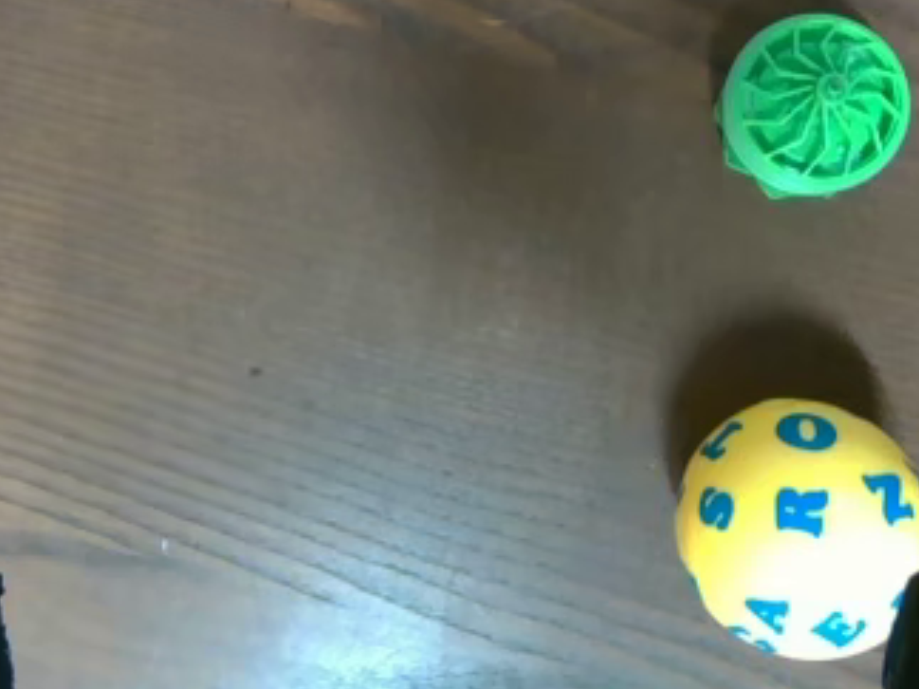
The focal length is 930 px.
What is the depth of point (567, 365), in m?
0.287
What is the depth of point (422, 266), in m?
0.293
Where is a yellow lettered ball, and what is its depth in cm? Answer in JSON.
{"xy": [809, 522], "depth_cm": 21.8}
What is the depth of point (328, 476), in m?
0.291
